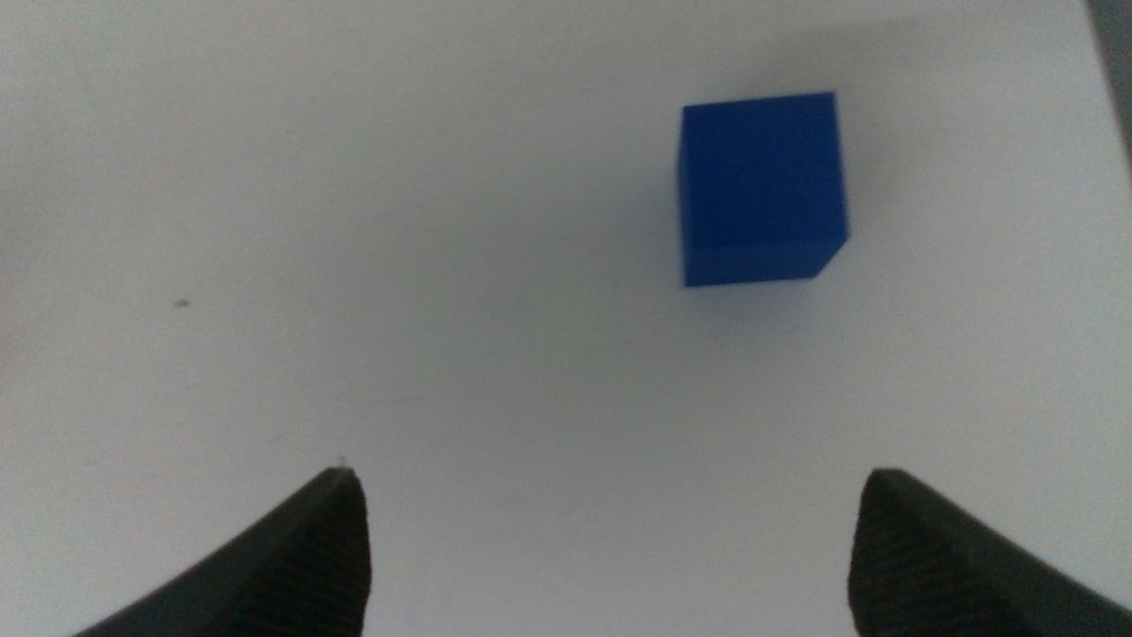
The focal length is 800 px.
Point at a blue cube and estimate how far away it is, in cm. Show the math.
Pixel: (761, 190)
Edge pixels: (680, 196), (843, 183)
Apparent span = sqrt((843 - 680)**2 + (196 - 183)**2) = 164 px
Physical span ~ 5.1 cm
Distance from the camera = focal length * physical span / apparent span = 800 * 5.1 / 164 = 24.9 cm
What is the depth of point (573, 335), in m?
0.311
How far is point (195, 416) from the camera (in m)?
0.315
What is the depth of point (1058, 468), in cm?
29.2
